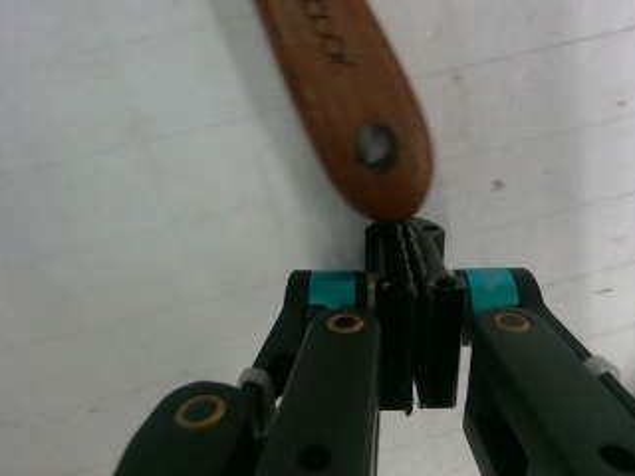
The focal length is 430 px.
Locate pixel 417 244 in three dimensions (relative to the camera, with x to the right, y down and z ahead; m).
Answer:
(0.019, 0.001, 0.081)

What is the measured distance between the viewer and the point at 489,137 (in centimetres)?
9.8

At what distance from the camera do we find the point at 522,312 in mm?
63

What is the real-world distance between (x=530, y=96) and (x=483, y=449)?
0.252ft

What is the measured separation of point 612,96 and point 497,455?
0.086m

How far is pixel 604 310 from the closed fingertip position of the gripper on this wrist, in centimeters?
6.3

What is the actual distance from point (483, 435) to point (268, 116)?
75 mm

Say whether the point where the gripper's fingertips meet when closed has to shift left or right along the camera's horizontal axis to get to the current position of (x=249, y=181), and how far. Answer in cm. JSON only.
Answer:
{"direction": "left", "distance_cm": 3.4}

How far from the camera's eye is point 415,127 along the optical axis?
0.265ft

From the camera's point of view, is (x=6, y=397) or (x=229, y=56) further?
(x=6, y=397)

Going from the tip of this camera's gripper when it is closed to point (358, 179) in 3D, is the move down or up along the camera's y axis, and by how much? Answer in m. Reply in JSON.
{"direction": "up", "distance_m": 0.018}

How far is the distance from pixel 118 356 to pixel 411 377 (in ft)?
0.254

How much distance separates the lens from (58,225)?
0.336 feet

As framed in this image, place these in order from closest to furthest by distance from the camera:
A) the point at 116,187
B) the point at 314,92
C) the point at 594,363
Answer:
the point at 594,363 → the point at 314,92 → the point at 116,187

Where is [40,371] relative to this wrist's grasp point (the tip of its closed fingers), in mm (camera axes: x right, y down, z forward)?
(-87, 27, 2)

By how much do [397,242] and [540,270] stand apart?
0.052 metres

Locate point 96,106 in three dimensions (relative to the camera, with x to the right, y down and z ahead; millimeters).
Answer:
(-46, -28, 95)

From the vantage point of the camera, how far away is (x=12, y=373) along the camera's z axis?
0.113 m

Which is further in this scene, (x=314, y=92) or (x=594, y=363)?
(x=314, y=92)

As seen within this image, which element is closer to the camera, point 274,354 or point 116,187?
point 274,354

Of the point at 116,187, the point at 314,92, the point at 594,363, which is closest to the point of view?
the point at 594,363

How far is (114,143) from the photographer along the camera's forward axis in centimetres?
9.7

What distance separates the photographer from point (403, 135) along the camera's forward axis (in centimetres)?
8.1

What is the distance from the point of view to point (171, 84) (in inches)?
3.69

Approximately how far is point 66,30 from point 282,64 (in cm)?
4.6

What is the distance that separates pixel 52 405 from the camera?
0.383ft

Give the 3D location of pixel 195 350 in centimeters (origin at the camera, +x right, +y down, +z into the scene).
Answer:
(-3.1, 2.9, 11.3)
